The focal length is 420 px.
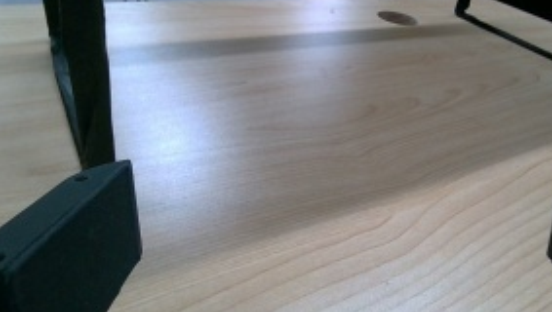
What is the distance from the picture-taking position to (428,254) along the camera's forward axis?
18.7 centimetres

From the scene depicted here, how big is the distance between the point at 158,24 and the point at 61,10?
9.39 inches

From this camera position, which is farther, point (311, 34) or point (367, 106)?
point (311, 34)

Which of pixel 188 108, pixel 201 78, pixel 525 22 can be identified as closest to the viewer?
pixel 188 108

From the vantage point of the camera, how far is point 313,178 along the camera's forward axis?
0.23 metres

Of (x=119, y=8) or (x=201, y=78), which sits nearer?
(x=201, y=78)

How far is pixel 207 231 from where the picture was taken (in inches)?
7.42

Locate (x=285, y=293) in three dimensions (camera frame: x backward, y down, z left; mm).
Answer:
(-165, 53, -4)

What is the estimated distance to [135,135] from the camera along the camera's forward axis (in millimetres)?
241

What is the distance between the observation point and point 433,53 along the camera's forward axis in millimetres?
394

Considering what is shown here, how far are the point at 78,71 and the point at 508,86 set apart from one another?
329 mm

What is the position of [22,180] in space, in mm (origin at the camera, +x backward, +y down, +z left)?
(-205, 11, 118)

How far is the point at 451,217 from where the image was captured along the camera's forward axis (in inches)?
8.21

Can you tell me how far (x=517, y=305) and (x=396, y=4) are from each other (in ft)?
1.44

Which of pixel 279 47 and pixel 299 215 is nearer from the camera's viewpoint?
pixel 299 215

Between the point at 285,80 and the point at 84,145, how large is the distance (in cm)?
16.5

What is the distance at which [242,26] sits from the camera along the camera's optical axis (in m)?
0.40

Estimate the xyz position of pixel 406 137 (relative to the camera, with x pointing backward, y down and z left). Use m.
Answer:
(-0.266, -0.012, -0.084)

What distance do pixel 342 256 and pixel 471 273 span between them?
0.187ft

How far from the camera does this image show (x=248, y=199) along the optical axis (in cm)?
20.7

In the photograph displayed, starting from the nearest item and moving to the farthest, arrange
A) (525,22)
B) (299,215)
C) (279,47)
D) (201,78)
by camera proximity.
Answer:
(299,215) → (201,78) → (279,47) → (525,22)

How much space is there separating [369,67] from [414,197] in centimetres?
16.3

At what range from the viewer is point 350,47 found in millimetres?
384
